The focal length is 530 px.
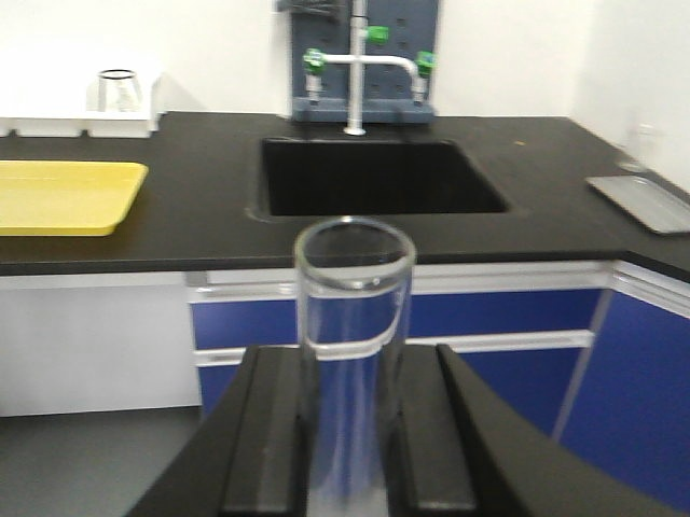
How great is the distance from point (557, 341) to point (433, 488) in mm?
1102

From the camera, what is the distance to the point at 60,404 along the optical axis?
4.839ft

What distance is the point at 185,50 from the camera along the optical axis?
1381 millimetres

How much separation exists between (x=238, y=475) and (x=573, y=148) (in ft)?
4.787

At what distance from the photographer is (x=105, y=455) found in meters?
1.420

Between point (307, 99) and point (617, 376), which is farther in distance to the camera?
point (307, 99)

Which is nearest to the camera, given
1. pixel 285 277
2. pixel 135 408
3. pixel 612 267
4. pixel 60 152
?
pixel 285 277

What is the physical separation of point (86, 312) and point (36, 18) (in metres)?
0.724

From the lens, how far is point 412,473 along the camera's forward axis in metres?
0.080

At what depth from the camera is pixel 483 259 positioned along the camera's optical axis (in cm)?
92.6

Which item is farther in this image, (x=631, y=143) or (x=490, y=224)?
(x=631, y=143)

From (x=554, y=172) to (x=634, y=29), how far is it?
429 millimetres

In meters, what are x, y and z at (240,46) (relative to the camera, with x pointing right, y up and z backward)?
(-0.268, 0.510, -1.394)

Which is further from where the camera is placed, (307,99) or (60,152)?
(307,99)

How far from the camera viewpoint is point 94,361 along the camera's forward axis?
140.3cm

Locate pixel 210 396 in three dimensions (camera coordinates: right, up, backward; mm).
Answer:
(-250, -291, -1006)

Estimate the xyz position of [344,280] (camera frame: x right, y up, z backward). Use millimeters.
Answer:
(0, -8, -104)

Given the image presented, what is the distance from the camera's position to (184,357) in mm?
1436

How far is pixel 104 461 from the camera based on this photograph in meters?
1.402

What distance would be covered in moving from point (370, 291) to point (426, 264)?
0.826 meters

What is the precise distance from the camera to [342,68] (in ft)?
4.674

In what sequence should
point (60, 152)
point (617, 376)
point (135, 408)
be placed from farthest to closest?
point (135, 408), point (60, 152), point (617, 376)

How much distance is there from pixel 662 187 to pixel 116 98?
126.8 cm
